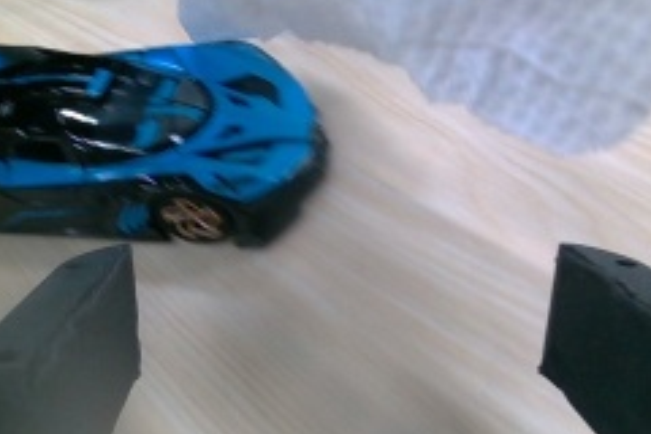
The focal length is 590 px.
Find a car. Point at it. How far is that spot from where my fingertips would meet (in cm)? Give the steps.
Where the fingertips would meet: pixel (339, 277), depth ~ 11.2 cm
Car: pixel (158, 142), depth ~ 16.7 cm
Forward = object depth - fingertip depth = 16.7 - 11.2 = 5.5 cm
Right of the fingertips ~ -4.7 cm
Down from the fingertips ~ -3.5 cm
Straight-line distance = sqrt(forward**2 + right**2 + down**2) = sqrt(5.5**2 + (-4.7)**2 + (-3.5)**2) = 8.0 cm
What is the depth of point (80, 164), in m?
0.165
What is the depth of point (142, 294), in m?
0.165
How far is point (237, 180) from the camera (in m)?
0.160
